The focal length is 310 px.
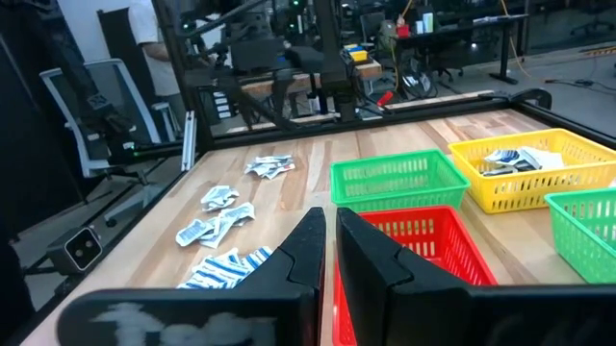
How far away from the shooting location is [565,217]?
0.866ft

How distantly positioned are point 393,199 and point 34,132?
2.979 m

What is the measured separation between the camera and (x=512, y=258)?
29.8 cm

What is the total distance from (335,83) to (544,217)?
0.479 metres

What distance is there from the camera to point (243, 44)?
382mm

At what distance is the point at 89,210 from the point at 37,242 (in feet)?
1.399

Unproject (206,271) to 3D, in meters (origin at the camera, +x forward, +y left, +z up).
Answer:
(0.332, 0.106, -0.105)

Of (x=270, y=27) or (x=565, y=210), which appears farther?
(x=270, y=27)

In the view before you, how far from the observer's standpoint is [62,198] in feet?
8.339

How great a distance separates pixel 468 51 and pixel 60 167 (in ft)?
16.582

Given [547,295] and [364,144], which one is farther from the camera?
[364,144]

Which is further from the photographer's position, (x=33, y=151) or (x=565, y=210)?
(x=33, y=151)

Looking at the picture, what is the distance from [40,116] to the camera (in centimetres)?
240.0

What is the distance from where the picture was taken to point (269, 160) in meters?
0.639

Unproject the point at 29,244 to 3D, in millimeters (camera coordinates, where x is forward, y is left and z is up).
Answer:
(2153, 1925, -497)

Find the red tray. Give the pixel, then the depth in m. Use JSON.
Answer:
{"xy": [438, 252], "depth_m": 0.306}

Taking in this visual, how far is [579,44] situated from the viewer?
4720 mm

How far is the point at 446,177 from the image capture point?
390mm
